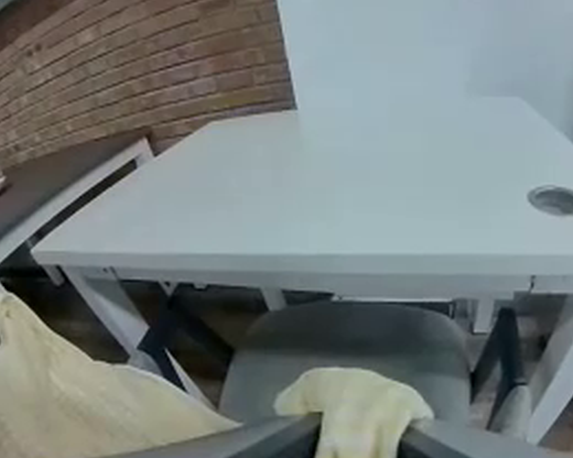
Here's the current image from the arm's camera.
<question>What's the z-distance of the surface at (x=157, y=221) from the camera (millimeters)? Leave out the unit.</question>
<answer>454</answer>
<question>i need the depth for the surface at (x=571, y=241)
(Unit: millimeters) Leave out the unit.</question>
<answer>226</answer>
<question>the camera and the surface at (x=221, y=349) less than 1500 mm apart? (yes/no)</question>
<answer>yes</answer>
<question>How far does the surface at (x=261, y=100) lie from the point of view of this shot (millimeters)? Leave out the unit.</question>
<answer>1053</answer>
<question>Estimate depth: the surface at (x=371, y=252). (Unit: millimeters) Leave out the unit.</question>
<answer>288</answer>
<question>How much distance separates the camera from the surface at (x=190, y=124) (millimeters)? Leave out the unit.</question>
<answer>1169</answer>
